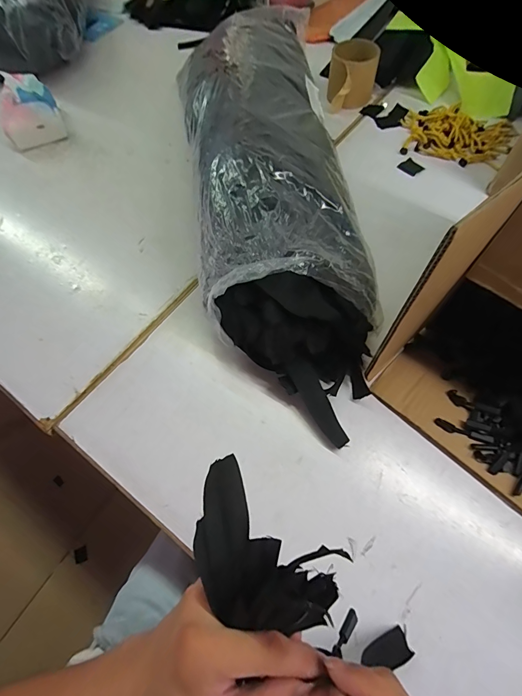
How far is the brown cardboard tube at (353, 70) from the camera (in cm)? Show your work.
Opposite edges: (359, 38), (345, 109)
Actual size ≈ 13.0 cm
Apparent size = sqrt((359 - 345)^2 + (109 - 38)^2) = 72 px
Focal length ≈ 360 px
Depth = focal length * actual size / apparent size = 360 * 13.0 / 72 = 65.0 cm
